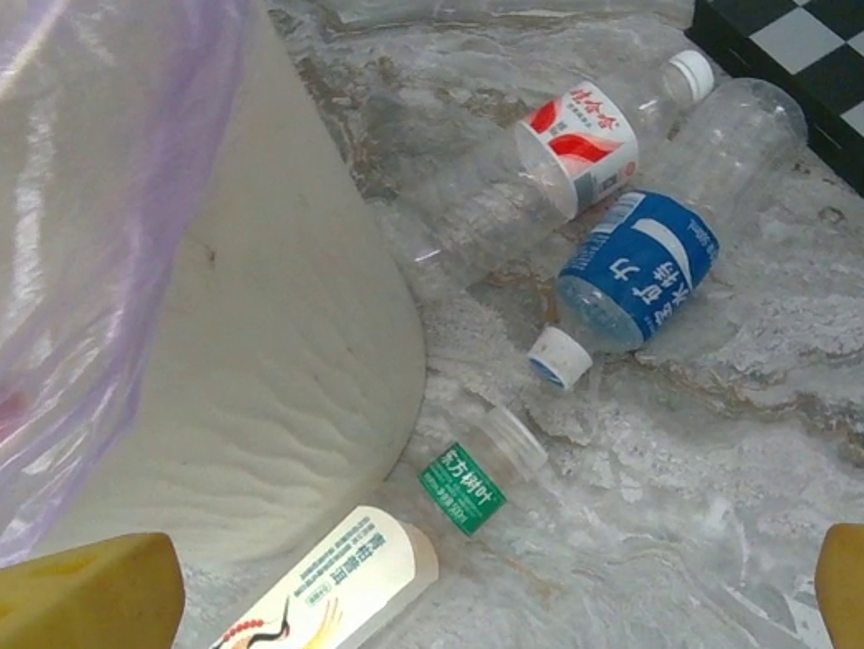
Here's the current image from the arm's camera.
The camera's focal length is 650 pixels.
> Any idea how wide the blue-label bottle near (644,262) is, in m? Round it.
0.06
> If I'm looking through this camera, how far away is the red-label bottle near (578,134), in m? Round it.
0.37
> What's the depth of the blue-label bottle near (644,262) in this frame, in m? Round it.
0.32
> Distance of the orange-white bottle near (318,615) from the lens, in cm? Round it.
29
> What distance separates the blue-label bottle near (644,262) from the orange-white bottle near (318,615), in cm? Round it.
23
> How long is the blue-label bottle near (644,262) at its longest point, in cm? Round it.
21
